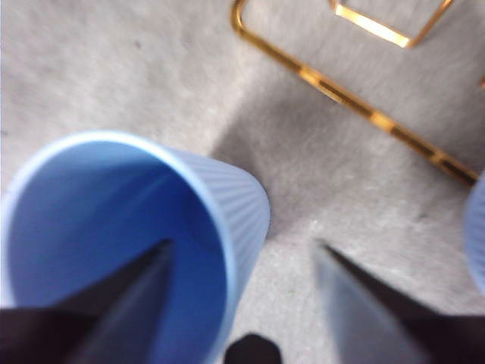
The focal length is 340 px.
Is the ribbed blue cup at (98,196) sitting left or right of the fingertips?
Options: right | left
left
If we only count the gripper's forward direction, how far is the ribbed blue cup at (98,196) from the fingertips? Answer in m.
0.019 meters
Find how much the ribbed blue cup at (98,196) is above or below the end effector axis, per the wrist camera. Answer in m.
up by 0.013 meters
